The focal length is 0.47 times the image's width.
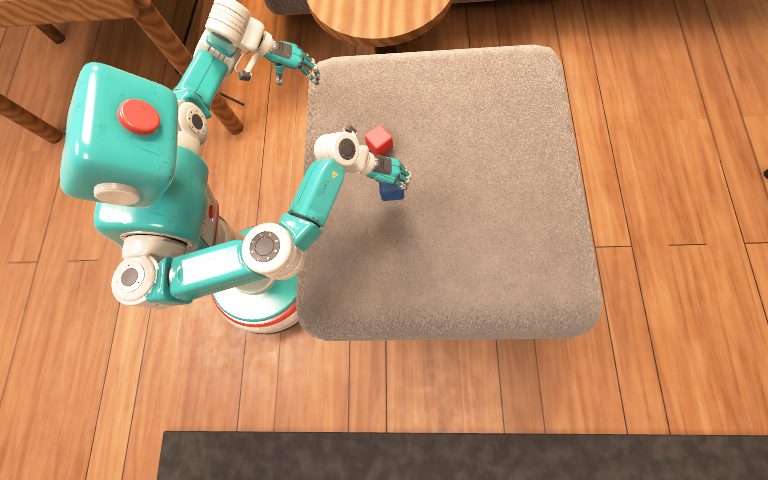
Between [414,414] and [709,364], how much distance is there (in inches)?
39.27

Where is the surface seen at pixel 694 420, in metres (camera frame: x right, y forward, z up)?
(0.999, 1.202, -0.581)

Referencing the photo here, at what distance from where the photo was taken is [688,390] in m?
1.23

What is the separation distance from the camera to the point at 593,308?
78.4cm

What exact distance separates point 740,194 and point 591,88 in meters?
0.68

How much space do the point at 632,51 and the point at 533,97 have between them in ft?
3.57

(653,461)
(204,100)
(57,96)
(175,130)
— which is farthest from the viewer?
(57,96)

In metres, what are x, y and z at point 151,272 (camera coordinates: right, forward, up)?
(-0.365, 0.587, -0.051)

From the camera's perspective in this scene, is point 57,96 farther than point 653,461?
Yes

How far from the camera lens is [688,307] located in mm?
1300

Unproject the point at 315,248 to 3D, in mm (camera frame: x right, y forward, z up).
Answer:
(-157, 856, -20)

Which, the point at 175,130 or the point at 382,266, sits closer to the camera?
the point at 175,130

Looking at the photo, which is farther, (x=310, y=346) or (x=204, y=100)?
(x=310, y=346)

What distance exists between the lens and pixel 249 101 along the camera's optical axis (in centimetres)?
168.4

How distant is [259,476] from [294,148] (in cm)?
122.9

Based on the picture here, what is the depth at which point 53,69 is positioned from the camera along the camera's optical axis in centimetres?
182.4

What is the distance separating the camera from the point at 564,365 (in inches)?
50.25

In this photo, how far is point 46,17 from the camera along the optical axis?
1029 millimetres

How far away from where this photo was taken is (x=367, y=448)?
1.24 meters

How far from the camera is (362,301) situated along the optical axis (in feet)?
2.65

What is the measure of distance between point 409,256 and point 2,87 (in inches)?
90.05

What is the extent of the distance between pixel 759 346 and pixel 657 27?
134.5 centimetres

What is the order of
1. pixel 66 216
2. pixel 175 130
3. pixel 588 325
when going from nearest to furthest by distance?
pixel 175 130 → pixel 588 325 → pixel 66 216
